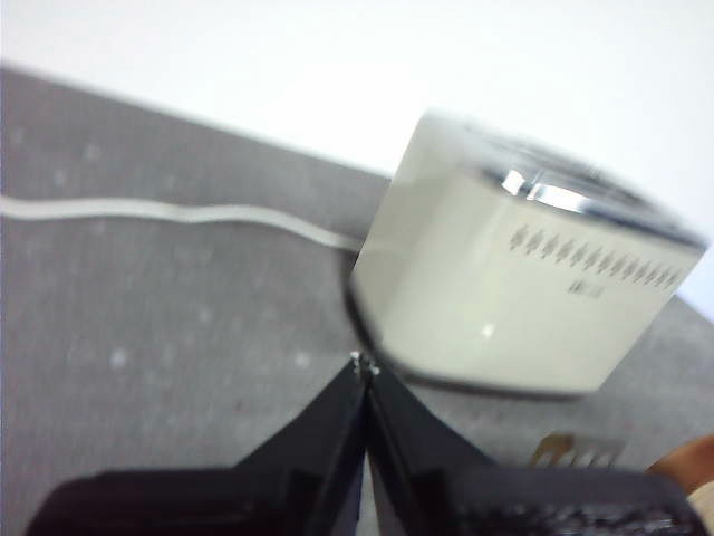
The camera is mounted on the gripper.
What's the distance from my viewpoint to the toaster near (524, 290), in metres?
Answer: Around 0.360 m.
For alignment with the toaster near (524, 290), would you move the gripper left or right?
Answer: Right.
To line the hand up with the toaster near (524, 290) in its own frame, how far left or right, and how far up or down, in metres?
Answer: Right: 0.113 m, down: 0.069 m.
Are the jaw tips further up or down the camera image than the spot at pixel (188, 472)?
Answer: Up.
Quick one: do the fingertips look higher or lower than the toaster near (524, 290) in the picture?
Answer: Lower.
